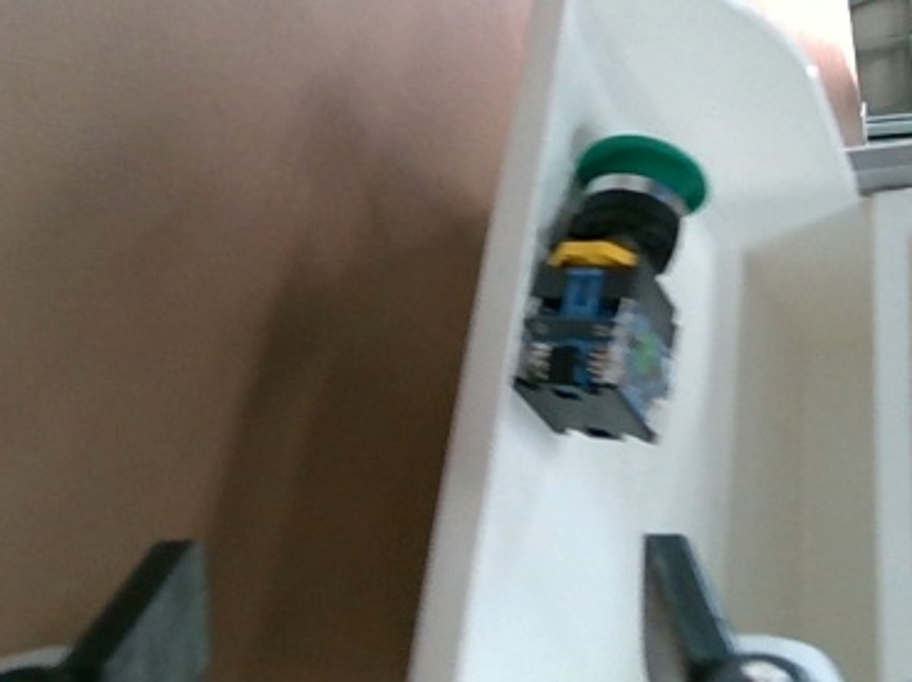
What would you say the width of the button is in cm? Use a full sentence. To grasp the button, the gripper must open about 3.6cm.
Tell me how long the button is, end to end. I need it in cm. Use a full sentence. From one end to the other, the button is roughly 8.3cm.
